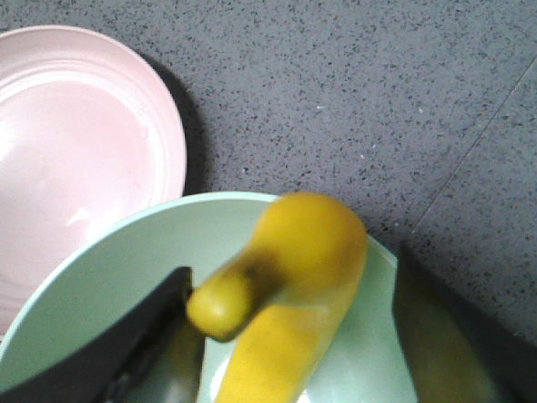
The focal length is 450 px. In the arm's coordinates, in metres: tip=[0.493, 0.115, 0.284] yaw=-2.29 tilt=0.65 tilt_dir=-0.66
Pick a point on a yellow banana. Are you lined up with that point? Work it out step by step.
Yellow banana: pixel (284, 294)
Going straight down, the gripper lands at: (301, 297)
Offset right in the picture ≈ -0.004 m
Offset up in the picture ≈ 0.000 m
Picture right, in the arm's axes = (cos(yaw), sin(yaw)) = (cos(-2.29), sin(-2.29)) = (-0.659, -0.752)
Picture up, in the arm's axes = (-sin(yaw), cos(yaw)) = (0.752, -0.659)
Move = offset right · picture right + offset up · picture up = -0.004 · (-0.659, -0.752) + 0.000 · (0.752, -0.659) = (0.003, 0.003) m
Goal = tip + move = (0.493, 0.115) + (0.003, 0.003) = (0.496, 0.118) m
Distance to move = √(0.003² + 0.003²) = 0.004 m
Lined up (within 0.02 m)? 0.004 < 0.02, so yes
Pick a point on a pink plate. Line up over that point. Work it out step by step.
Pink plate: pixel (94, 151)
Going straight down, the gripper lands at: (301, 297)
Offset right in the picture ≈ -0.140 m
Offset up in the picture ≈ 0.096 m
Picture right, in the arm's axes = (cos(yaw), sin(yaw)) = (cos(-2.29), sin(-2.29)) = (-0.659, -0.752)
Picture up, in the arm's axes = (-sin(yaw), cos(yaw)) = (0.752, -0.659)
Move = offset right · picture right + offset up · picture up = -0.140 · (-0.659, -0.752) + 0.096 · (0.752, -0.659) = (0.164, 0.042) m
Goal = tip + move = (0.493, 0.115) + (0.164, 0.042) = (0.657, 0.157) m
Distance to move = √(0.164² + 0.042²) = 0.169 m
Lined up already (within 0.02 m)? 0.169 ≥ 0.02, so no
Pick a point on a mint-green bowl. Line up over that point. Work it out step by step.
Mint-green bowl: pixel (198, 230)
Going straight down, the gripper lands at: (301, 297)
Offset right in the picture ≈ -0.050 m
Offset up in the picture ≈ 0.032 m
Picture right, in the arm's axes = (cos(yaw), sin(yaw)) = (cos(-2.29), sin(-2.29)) = (-0.659, -0.752)
Picture up, in the arm's axes = (-sin(yaw), cos(yaw)) = (0.752, -0.659)
Move = offset right · picture right + offset up · picture up = -0.050 · (-0.659, -0.752) + 0.032 · (0.752, -0.659) = (0.057, 0.017) m
Goal = tip + move = (0.493, 0.115) + (0.057, 0.017) = (0.550, 0.132) m
Distance to move = √(0.057² + 0.017²) = 0.059 m
Lined up already (within 0.02 m)? 0.059 ≥ 0.02, so no
